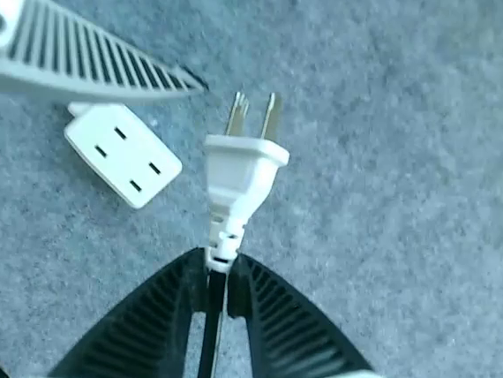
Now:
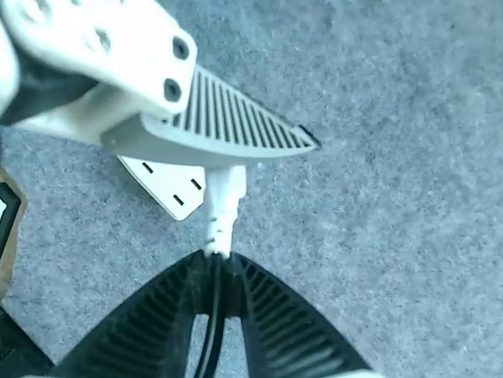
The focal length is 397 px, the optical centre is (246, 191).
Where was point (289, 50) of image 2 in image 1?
[254, 30]
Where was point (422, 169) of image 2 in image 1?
[398, 150]
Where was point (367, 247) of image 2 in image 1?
[344, 235]
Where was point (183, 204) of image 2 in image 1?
[140, 190]
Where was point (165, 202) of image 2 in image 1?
[122, 188]
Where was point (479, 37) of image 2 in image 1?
[451, 12]
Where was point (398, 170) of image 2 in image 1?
[373, 153]
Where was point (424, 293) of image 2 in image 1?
[406, 283]
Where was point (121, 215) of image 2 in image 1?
[76, 207]
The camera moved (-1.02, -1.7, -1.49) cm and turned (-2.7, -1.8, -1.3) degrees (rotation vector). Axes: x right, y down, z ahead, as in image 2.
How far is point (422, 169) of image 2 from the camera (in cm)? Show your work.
Match in image 1: (398, 150)
Lens distortion: small
Without the rotation = (398, 150) rotated by (2.7, 1.8, 1.3) degrees = (415, 134)
Shift in y = 134 - 169 = -35 px
Pixels from centre = 134 - 191 = -57 px
Depth = (focal length * move down - pixels from centre * move ahead) / shift = (397 * (-1.7) - (-57) * (-1.49)) / (-35) = (-674.9 - 84.93) / (-35) = -759.83 / (-35) = 21.7 cm
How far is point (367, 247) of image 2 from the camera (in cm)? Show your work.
Match in image 1: (344, 235)
Lens distortion: small
Without the rotation = (344, 235) rotated by (2.7, 1.8, 1.3) degrees = (356, 219)
Shift in y = 219 - 247 = -28 px
Pixels from centre = 219 - 191 = 28 px
Depth = (focal length * move down - pixels from centre * move ahead) / shift = (397 * (-1.7) - 28 * (-1.49)) / (-28) = (-674.9 - (-41.72)) / (-28) = -633.18 / (-28) = 22.6 cm
